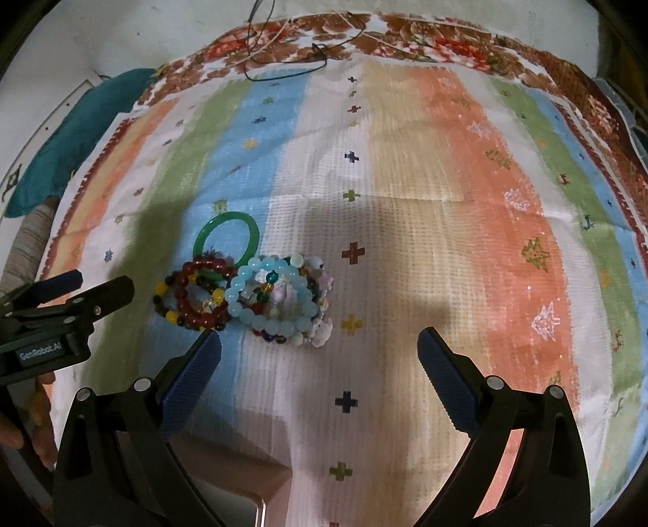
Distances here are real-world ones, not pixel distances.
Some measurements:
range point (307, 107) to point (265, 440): 16 inches
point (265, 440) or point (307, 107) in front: point (265, 440)
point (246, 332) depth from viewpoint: 7 inches
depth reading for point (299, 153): 10 inches
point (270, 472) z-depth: 5 inches
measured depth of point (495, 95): 12 inches
